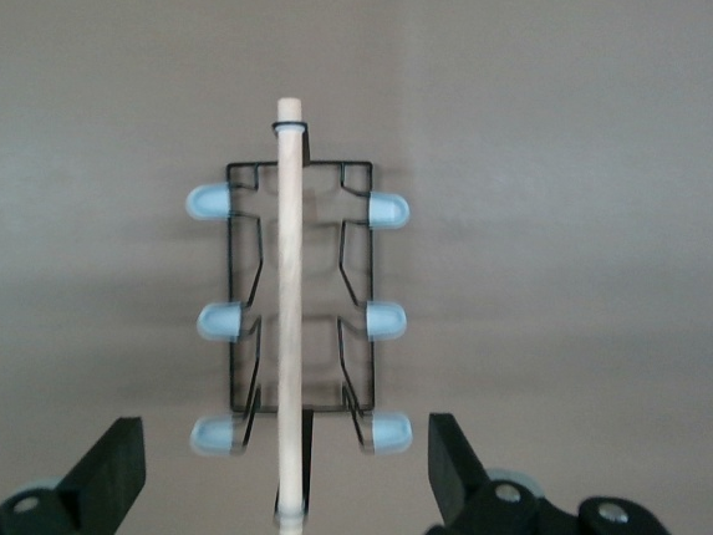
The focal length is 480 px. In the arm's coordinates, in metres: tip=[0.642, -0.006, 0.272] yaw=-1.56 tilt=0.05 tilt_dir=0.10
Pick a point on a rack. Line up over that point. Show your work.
Rack: pixel (298, 311)
Spot straight below the gripper: (300, 351)
Error right in the image ≈ -0.001 m
Error up in the image ≈ 0.021 m
Image right, in the arm's axes = (cos(yaw), sin(yaw)) = (cos(-1.56), sin(-1.56)) = (0.011, -1.000)
Image up, in the arm's axes = (-sin(yaw), cos(yaw)) = (1.000, 0.011)
Move = error right × image right + error up × image up = -0.001 × (0.011, -1.000) + 0.021 × (1.000, 0.011) = (0.021, 0.001) m
Target = tip + move = (0.642, -0.006) + (0.021, 0.001) = (0.663, -0.005) m
Distance to move = √(0.021² + 0.001²) = 0.021 m
Already lined up (within 0.02 m)? 0.021 ≥ 0.02, so no
